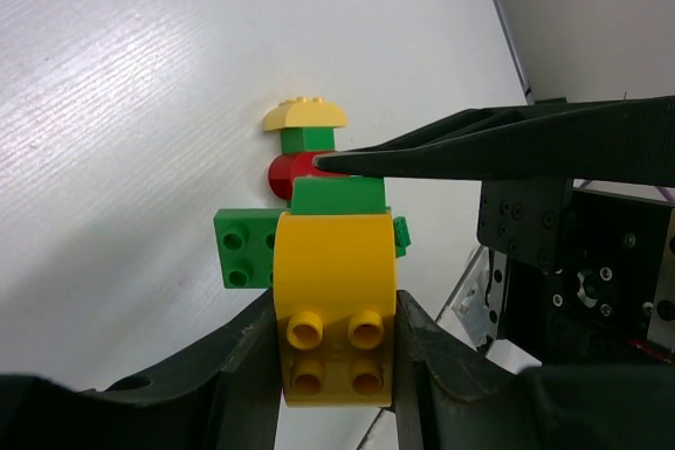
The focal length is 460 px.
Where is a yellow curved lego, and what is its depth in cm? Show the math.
Position in the image: (296, 112)
Opposite edges: (267, 114), (342, 111)
Apparent span = sqrt((342 - 267)^2 + (114 - 111)^2) = 75 px
True span: about 6.1 cm
Distance from the camera = focal length * true span / apparent span = 460 * 6.1 / 75 = 37.4 cm
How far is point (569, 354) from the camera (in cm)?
17.6
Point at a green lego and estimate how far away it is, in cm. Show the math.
Position in the image: (243, 232)
Opposite edges: (249, 209), (249, 288)
Apparent span = 288 - 209 = 79 px
True span: about 2.9 cm
Distance from the camera = focal length * true span / apparent span = 460 * 2.9 / 79 = 16.9 cm
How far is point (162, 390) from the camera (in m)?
0.07
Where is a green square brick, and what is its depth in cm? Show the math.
Position in the image: (317, 194)
Opposite edges: (293, 195), (384, 195)
Apparent span = 384 - 293 = 91 px
True span: about 3.1 cm
Distance from the camera = focal length * true span / apparent span = 460 * 3.1 / 91 = 15.7 cm
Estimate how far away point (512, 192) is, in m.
0.19
